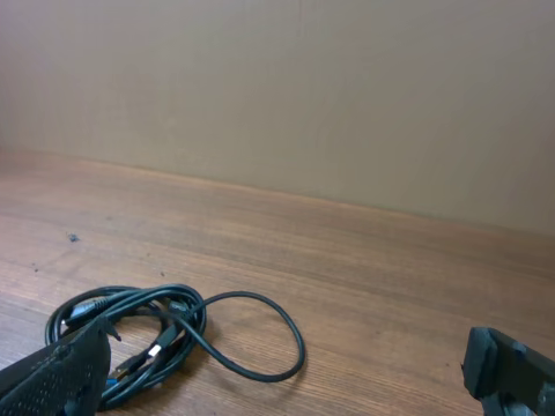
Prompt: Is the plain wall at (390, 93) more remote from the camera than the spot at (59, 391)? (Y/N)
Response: Y.

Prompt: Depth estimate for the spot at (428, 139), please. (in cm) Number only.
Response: 55.6

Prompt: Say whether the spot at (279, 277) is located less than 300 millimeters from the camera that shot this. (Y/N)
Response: N.

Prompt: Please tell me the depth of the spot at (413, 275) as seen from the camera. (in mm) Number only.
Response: 447

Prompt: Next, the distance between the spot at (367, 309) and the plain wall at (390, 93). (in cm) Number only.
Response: 32.8

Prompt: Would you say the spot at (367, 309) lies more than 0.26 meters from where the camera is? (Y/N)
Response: Y.

